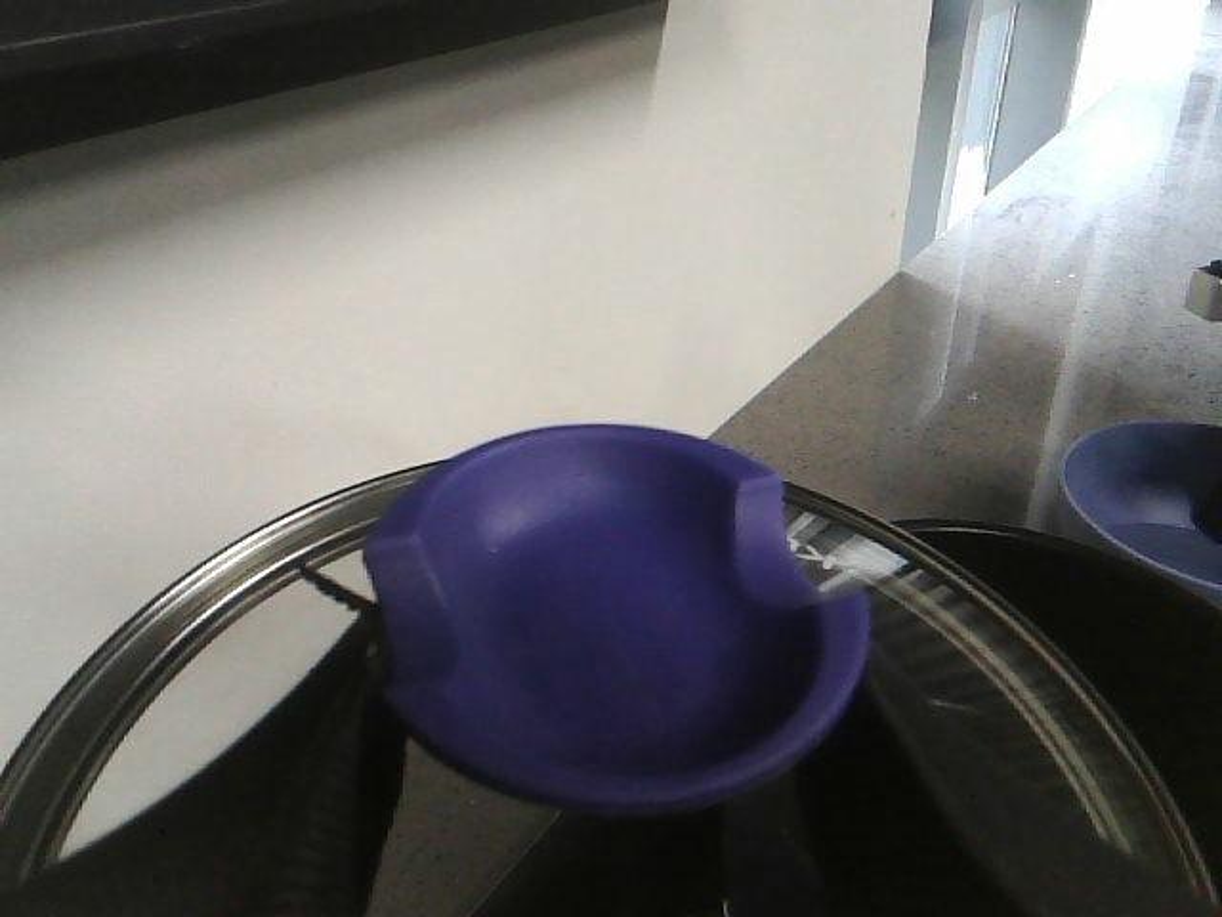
Wider than 0.03 m? I mean the blue bowl seen at (617, 644). Reply YES or NO.
=> YES
Range to the blue bowl seen at (617, 644) in metres? No need to be exact.
=> Around 0.11 m
